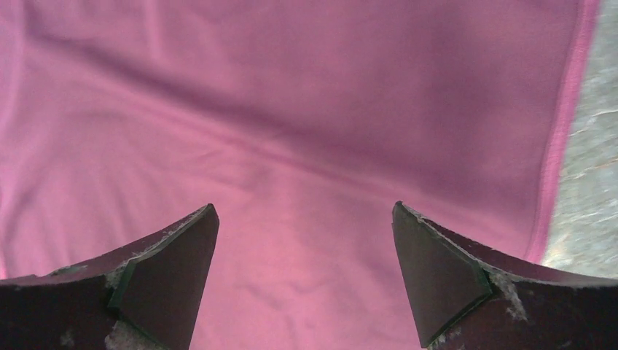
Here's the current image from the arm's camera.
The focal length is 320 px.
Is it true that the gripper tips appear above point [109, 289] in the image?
yes
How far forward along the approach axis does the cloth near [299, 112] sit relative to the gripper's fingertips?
roughly 7.6 cm
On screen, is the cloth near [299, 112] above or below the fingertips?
above
